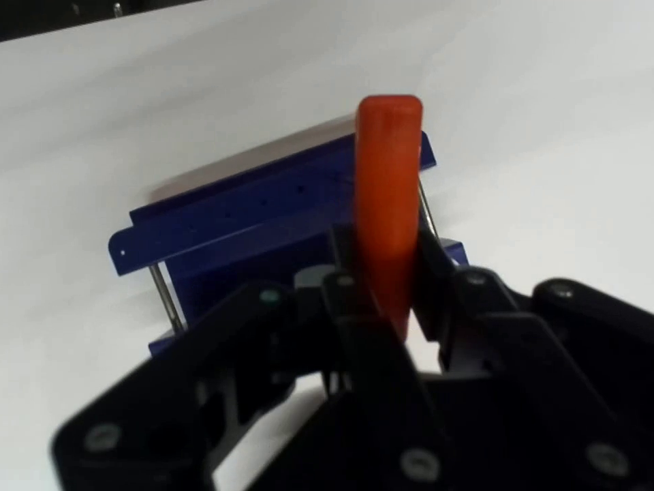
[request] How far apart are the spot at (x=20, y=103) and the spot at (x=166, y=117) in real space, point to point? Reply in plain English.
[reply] It's about 0.100 metres.
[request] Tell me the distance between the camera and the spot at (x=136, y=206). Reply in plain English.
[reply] Estimated at 0.342 metres.
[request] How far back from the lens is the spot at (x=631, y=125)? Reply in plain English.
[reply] Approximately 0.332 metres.
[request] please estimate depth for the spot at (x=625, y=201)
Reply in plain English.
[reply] Somewhere near 0.338 metres.
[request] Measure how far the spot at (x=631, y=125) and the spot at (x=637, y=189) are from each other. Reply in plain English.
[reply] They're about 0.042 metres apart.
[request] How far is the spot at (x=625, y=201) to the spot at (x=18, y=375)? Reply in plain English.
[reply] Close to 0.441 metres.
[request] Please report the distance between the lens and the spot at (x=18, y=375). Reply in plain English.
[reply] Somewhere near 0.358 metres.
